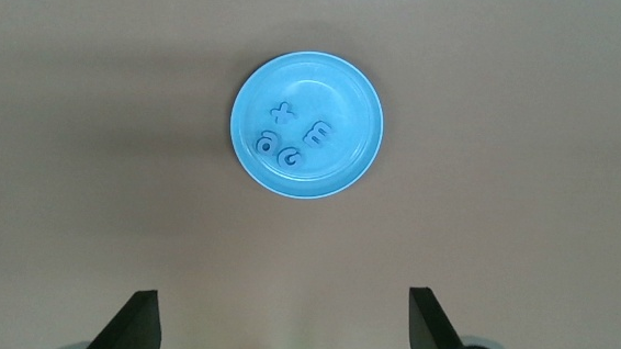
1. need the TCP aimed at the blue plate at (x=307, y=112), camera frame up or down?
Up.
2. How far in front of the end effector tip, along its axis, is the blue plate?
404 mm.
